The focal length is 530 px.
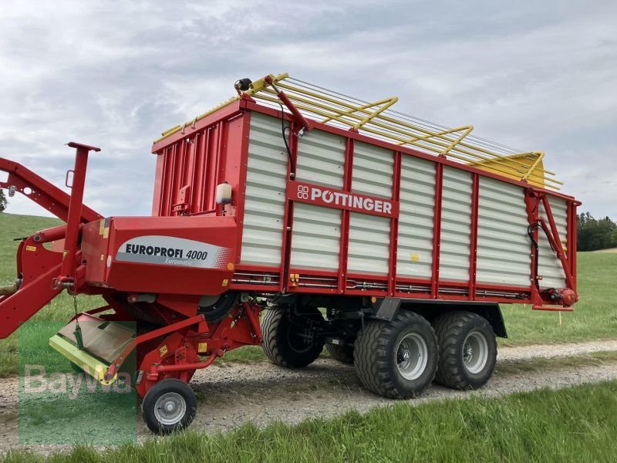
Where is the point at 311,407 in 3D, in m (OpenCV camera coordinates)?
(0.03, 1.96, 5.96)

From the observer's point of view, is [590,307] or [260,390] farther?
[590,307]

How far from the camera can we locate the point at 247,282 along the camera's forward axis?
547cm

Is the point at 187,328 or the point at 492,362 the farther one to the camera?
the point at 492,362

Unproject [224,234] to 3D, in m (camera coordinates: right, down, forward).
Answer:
(-0.82, 0.03, 5.18)

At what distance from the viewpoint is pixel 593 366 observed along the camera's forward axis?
9.72 metres

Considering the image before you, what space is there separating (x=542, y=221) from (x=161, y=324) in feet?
20.7

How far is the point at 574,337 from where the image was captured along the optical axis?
1348 cm

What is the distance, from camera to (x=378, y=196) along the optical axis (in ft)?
21.7

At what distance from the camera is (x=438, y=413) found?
4.86m

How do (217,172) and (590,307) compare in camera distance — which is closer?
(217,172)

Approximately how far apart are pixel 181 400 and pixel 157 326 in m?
1.11

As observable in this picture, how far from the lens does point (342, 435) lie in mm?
4125

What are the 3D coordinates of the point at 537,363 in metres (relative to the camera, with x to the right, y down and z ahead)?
(4.15, 2.40, 9.66)

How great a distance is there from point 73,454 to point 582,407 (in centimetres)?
463

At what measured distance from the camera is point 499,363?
9.59 m

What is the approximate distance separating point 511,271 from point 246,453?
5.93 metres

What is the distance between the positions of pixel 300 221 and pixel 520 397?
3046 millimetres

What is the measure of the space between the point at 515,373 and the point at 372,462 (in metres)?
5.89

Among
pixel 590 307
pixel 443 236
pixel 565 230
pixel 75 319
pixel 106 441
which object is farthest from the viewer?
pixel 590 307

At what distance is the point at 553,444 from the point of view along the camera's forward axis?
161 inches

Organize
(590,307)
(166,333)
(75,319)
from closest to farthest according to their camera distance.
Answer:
(166,333) → (75,319) → (590,307)

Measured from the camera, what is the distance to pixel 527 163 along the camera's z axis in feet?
29.6
